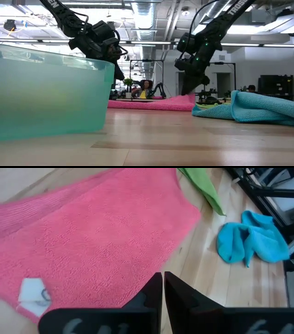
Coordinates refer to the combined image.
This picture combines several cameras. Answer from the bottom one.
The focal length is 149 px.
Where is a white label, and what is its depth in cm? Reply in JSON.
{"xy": [32, 292], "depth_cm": 13.8}
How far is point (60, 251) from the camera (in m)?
0.161
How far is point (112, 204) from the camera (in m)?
0.214
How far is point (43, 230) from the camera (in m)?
0.158
